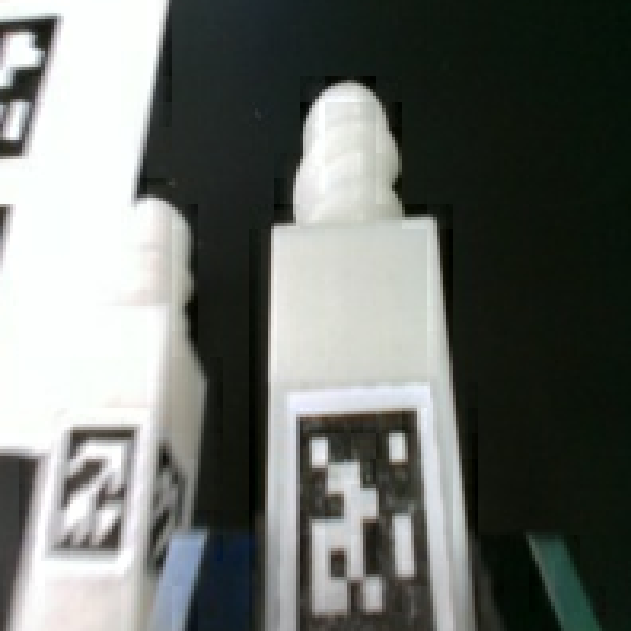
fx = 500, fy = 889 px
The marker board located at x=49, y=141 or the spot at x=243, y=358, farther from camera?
The marker board located at x=49, y=141
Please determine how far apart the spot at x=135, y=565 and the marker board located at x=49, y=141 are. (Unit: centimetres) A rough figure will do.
13 cm
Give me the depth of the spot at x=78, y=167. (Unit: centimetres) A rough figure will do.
20 cm
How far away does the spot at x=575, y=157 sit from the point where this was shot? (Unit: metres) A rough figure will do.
0.18 m
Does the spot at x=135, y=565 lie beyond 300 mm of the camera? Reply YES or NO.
NO
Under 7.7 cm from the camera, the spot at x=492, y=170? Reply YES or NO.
NO
